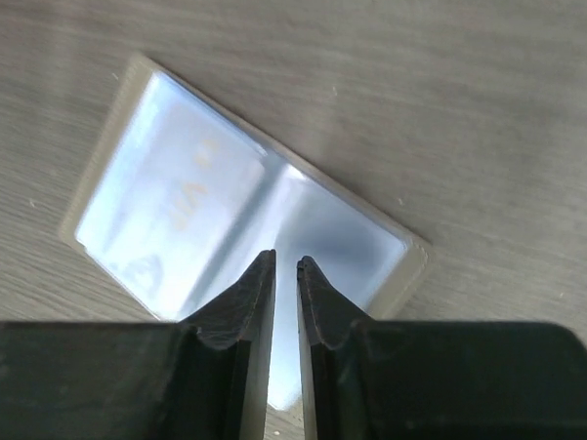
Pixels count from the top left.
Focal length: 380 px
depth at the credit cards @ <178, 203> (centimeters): 17.2
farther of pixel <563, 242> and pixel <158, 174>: pixel <158, 174>
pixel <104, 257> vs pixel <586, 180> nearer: pixel <586, 180>
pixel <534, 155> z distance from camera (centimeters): 14.2
